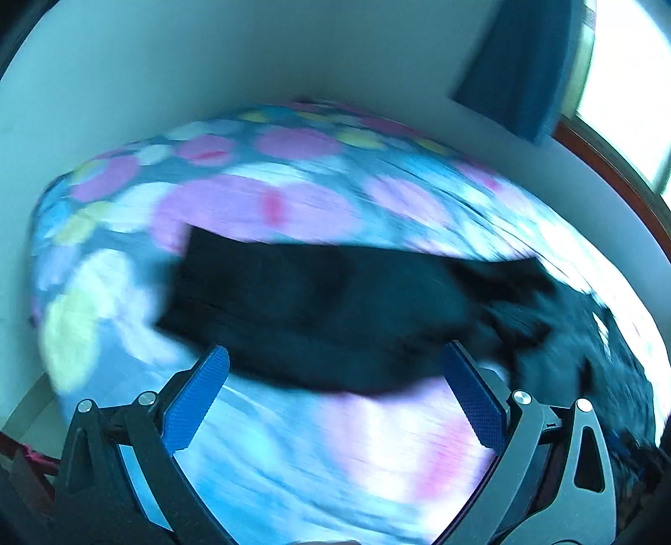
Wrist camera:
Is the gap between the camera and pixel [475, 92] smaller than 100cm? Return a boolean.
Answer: True
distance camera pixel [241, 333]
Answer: 18.1cm.
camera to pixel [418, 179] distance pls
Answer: 46.0cm.
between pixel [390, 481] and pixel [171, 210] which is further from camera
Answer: Pixel [171, 210].
